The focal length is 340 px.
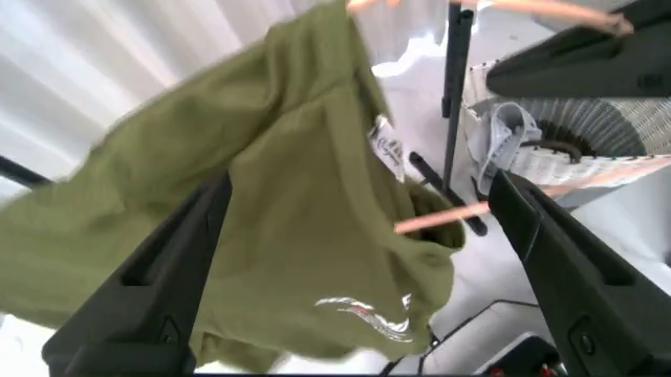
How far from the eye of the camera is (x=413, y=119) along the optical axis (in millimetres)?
1450

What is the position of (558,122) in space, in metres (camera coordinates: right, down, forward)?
(0.716, -0.217, 1.093)

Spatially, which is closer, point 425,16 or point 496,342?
point 496,342

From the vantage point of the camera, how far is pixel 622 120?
92.1 centimetres

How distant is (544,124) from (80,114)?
58.74 inches

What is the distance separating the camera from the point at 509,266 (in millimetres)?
1117

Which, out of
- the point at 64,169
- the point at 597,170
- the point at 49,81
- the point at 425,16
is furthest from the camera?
the point at 425,16

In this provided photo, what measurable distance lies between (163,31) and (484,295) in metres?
1.282

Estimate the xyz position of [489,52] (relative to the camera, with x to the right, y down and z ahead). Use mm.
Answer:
(686, -615, 1524)

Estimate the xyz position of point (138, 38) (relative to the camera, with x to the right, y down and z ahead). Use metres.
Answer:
(-0.566, -0.431, 0.953)

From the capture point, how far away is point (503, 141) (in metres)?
0.780

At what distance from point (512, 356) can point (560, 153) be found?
48.8 cm

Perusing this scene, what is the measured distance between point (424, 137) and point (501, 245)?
20.26 inches

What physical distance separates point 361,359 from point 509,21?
1603 mm

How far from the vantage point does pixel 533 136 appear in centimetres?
78.3

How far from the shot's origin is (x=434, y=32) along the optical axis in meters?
1.547

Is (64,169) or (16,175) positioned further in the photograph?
(64,169)

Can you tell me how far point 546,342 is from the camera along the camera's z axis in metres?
0.780

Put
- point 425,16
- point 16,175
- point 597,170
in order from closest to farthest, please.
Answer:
point 16,175
point 597,170
point 425,16

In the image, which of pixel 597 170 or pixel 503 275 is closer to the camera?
pixel 597 170

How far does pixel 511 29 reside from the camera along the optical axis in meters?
1.558

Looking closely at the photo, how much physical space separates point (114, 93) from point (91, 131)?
16.2 cm

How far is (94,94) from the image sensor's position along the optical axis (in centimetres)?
100.7
